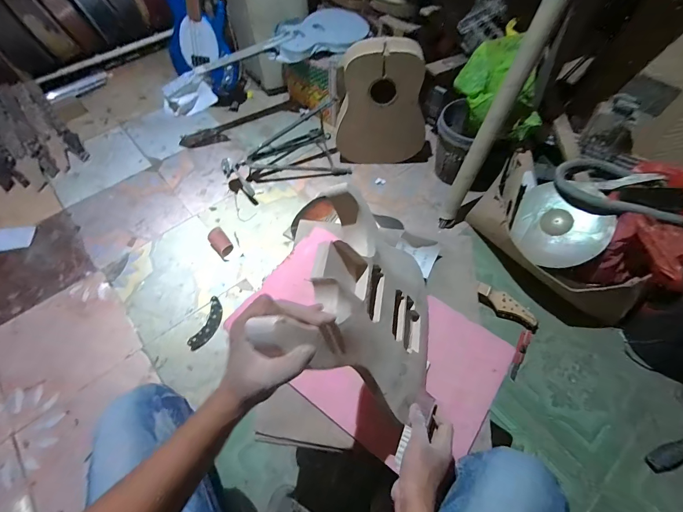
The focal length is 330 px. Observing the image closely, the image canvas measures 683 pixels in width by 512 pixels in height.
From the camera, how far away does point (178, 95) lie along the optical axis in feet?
4.406

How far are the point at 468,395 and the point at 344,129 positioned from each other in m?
1.117

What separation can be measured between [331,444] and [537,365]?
0.784m

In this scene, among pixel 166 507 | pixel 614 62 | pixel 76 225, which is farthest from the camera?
pixel 76 225

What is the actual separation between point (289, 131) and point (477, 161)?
2.595ft

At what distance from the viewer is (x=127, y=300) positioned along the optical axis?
3.916 ft

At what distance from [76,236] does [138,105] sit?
85.9cm

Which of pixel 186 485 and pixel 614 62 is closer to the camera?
pixel 186 485

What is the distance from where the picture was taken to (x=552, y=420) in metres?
0.981

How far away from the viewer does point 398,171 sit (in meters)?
1.482

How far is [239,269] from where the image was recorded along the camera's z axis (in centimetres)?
125.3

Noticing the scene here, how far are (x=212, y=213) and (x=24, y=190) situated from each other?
0.854 meters

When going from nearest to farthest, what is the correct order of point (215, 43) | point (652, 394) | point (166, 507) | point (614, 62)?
point (166, 507) < point (652, 394) < point (614, 62) < point (215, 43)

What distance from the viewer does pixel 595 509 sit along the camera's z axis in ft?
2.853

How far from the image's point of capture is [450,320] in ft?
2.174

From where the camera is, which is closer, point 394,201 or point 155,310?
point 155,310

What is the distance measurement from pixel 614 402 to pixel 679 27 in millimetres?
1182

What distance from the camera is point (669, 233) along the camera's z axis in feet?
3.077

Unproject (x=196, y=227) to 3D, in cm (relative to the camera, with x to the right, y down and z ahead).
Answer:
(-59.2, -11.7, 133.9)

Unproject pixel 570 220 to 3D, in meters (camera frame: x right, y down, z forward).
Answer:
(0.714, -0.109, 1.020)

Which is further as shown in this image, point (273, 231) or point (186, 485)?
point (273, 231)

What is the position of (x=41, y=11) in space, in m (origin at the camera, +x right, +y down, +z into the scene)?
(-1.453, -1.187, 1.589)

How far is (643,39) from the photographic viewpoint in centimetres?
105.8
